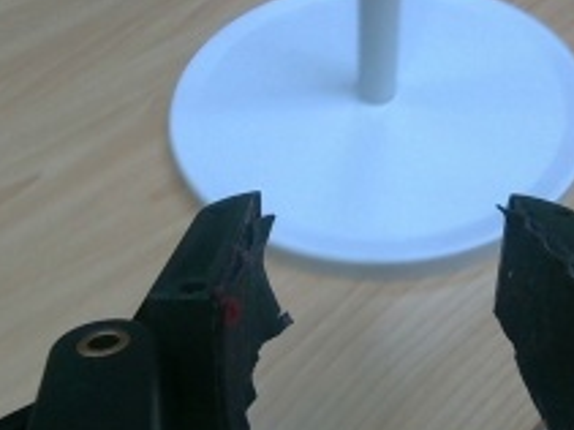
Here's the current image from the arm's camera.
the depth at the spot at pixel (74,170) in meters? Answer: approx. 0.306 m
From the camera, how far is the spot at pixel (423,156) in meters? Answer: approx. 0.271 m
Please report the distance between the lens and the spot at pixel (559,131). Answer in meters. Answer: approx. 0.269 m
What's the distance between the spot at pixel (72,289) and the spot at pixel (423,156) in meters? Answer: approx. 0.166 m
